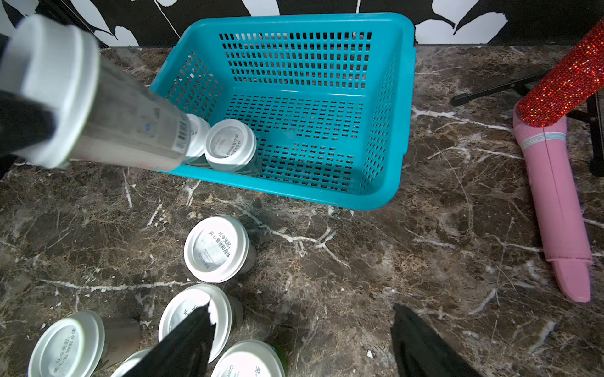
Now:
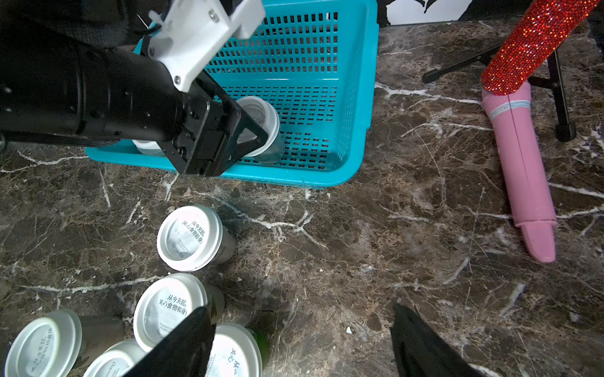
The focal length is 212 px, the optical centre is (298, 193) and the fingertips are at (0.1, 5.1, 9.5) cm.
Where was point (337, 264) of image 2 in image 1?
[359, 284]
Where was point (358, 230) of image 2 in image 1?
[382, 251]
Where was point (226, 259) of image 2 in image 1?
[246, 270]
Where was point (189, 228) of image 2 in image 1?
[215, 239]
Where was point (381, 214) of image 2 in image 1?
[406, 237]
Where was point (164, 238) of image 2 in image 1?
[191, 247]
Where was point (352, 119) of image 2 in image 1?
[386, 143]
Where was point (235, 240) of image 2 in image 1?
[256, 251]
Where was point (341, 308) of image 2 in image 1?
[362, 330]
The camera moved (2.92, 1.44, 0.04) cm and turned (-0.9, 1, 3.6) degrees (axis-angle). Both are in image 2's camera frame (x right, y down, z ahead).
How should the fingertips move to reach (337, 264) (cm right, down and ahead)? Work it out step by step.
Match in image 1: (359, 284)
Lens distortion: small
With the camera's turn undone = (359, 284) rotated by (0.9, -1, -3.6) degrees = (360, 276)
Disparity in x = 360 - 337 = 23 px
Pixels from centre = 360 - 298 = 62 px
Depth = (focal length * move right - pixels from centre * move ahead) / disparity = (212 * 2.92 - 62 * 0.04) / 23 = (619.04 - 2.48) / 23 = 616.56 / 23 = 26.8 cm
Right of the camera ≈ 4.9 cm
Down from the camera ≈ 8.3 cm
From the fingertips = (right, down, depth) - fingertips = (4.9, 8.3, 26.8) - (0.1, 5.1, 9.5) = (4.8, 3.2, 17.3) cm
Would closing now pinch that exact spot? no
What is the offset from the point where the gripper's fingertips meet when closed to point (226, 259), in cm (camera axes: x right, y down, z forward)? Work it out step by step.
Match in image 1: (246, 270)
Lens distortion: small
With the camera's turn undone = (246, 270) rotated by (0.9, -1, -3.6) degrees = (247, 270)
Disparity in x = 247 - 226 = 21 px
Pixels from centre = 247 - 298 = -51 px
Depth = (focal length * move right - pixels from centre * move ahead) / disparity = (212 * 2.92 - (-51) * 0.04) / 21 = (619.04 - (-2.04)) / 21 = 621.08 / 21 = 29.6 cm
Right of the camera ≈ -10.1 cm
Down from the camera ≈ 8.5 cm
From the fingertips = (right, down, depth) - fingertips = (-10.1, 8.5, 29.6) - (0.1, 5.1, 9.5) = (-10.2, 3.4, 20.1) cm
Would closing now pinch that exact spot? no
